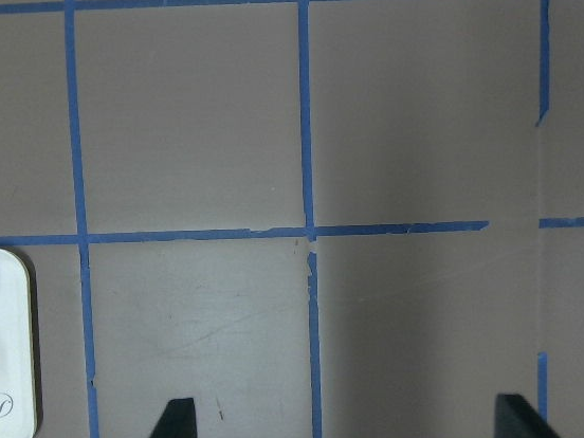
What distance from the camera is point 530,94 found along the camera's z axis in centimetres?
49.6

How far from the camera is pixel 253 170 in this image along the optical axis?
512mm

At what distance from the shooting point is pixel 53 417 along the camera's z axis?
1.750ft

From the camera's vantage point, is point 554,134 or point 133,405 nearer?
point 554,134

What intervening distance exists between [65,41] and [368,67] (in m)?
0.31

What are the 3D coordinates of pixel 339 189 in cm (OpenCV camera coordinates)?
(4.9, -3.0, 50.9)

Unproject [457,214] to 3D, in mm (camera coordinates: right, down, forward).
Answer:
(171, -5, 504)

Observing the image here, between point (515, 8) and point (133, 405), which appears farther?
point (133, 405)

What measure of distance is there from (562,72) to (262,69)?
0.30 m

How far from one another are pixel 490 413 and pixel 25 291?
50.8 centimetres

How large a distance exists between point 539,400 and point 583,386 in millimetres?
49

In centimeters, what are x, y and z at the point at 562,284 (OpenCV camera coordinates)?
(28.1, 6.8, 50.2)

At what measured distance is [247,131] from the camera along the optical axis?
20.10 inches

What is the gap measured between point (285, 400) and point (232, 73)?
0.35m

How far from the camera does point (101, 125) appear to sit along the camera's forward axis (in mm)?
517

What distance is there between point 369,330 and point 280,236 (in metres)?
0.14

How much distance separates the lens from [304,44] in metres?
0.50

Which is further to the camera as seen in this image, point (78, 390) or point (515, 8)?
point (78, 390)

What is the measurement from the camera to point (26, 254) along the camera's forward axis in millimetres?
526

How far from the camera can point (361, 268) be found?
0.51 m

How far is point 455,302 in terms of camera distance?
0.51 m
